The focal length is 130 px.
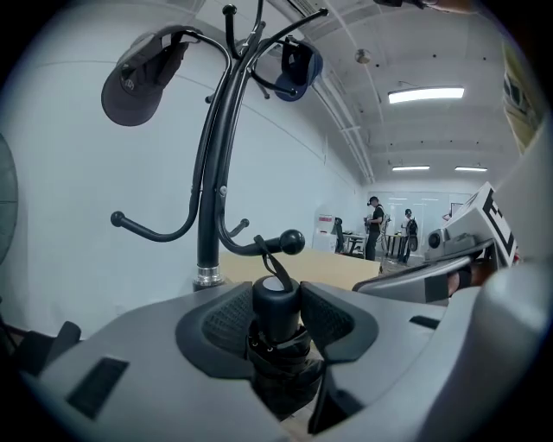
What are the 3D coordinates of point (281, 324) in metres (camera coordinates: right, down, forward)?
(0.004, 0.083, 0.087)

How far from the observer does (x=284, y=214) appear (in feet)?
5.281

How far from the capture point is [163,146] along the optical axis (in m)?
0.658

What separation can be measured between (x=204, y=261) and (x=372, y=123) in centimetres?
479.8

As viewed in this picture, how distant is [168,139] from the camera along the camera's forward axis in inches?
26.34

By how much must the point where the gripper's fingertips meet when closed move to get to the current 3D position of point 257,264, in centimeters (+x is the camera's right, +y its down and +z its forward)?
(-13.3, 25.8, 75.6)

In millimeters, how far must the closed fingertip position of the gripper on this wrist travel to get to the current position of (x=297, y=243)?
35

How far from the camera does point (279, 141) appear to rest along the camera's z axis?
1456 millimetres

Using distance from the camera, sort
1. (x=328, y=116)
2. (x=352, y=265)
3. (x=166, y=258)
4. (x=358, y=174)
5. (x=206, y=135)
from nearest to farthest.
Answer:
(x=206, y=135) < (x=166, y=258) < (x=352, y=265) < (x=328, y=116) < (x=358, y=174)

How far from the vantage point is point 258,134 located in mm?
1238

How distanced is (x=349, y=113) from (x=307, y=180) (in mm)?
1443

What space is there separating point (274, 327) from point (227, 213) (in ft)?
3.554

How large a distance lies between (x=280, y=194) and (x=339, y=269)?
3.385 ft

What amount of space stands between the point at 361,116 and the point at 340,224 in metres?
3.079

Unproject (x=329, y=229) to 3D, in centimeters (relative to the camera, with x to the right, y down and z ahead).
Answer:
(88.7, 16.3, 206.8)

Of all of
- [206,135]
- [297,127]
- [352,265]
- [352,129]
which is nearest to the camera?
[206,135]

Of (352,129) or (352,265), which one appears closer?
(352,265)

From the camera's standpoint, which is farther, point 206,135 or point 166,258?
point 166,258

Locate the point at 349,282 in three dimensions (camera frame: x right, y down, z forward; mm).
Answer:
(408, 353, 629)

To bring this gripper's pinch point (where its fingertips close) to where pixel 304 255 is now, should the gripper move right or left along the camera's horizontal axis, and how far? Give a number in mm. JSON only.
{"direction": "right", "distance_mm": 252}

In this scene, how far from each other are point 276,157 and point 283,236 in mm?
1531

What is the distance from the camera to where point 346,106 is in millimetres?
1539

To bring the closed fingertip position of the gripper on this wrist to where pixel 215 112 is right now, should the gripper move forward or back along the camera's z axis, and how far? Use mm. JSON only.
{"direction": "forward", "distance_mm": 54}

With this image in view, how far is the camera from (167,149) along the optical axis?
0.679m

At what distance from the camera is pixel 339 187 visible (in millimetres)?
2955

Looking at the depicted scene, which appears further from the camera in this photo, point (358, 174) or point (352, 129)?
point (358, 174)

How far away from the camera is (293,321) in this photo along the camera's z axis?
0.295ft
